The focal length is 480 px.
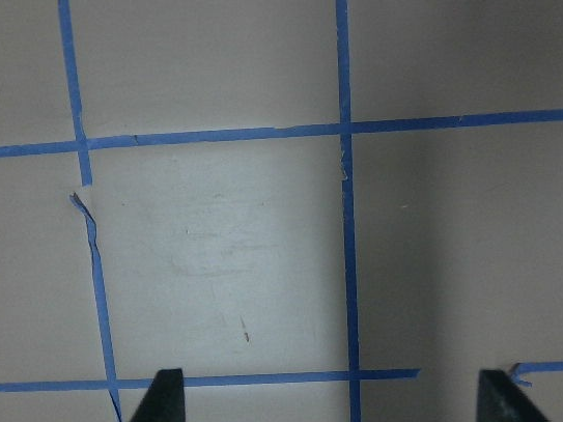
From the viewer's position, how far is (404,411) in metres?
0.478

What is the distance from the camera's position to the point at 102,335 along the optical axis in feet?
1.571

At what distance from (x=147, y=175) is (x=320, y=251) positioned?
176 millimetres

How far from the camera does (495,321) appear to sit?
17.99 inches

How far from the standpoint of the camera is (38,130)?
445mm

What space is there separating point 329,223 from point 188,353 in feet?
0.625

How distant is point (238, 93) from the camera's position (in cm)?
43.0

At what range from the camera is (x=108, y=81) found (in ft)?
1.425

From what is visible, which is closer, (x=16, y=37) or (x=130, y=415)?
(x=16, y=37)

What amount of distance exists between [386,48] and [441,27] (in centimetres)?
5.0

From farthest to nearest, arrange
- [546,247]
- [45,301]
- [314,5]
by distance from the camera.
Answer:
1. [45,301]
2. [546,247]
3. [314,5]

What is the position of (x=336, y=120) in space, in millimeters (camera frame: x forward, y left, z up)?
(430, -49, 81)

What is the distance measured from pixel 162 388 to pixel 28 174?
0.389 metres

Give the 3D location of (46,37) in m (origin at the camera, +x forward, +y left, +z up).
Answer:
(0.430, 0.209, 0.154)

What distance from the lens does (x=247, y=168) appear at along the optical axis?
0.442 metres

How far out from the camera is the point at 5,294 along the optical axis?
1.561 ft

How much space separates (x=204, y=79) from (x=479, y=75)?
0.242 meters

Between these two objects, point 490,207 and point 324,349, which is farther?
point 324,349

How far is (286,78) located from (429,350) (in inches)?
11.51

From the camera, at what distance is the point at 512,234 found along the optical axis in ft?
1.447

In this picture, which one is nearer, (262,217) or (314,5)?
(314,5)

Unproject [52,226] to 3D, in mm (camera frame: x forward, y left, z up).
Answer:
(461, 218, -15)

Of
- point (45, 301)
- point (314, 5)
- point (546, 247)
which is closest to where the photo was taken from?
point (314, 5)
